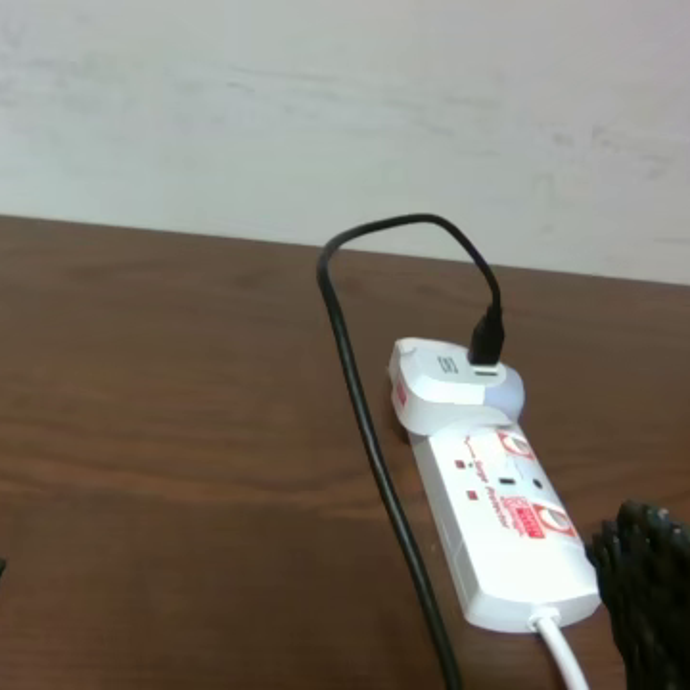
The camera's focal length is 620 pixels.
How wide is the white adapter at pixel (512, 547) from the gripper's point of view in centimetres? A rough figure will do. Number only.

6

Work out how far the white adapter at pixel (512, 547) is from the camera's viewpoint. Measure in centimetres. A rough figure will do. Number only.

28

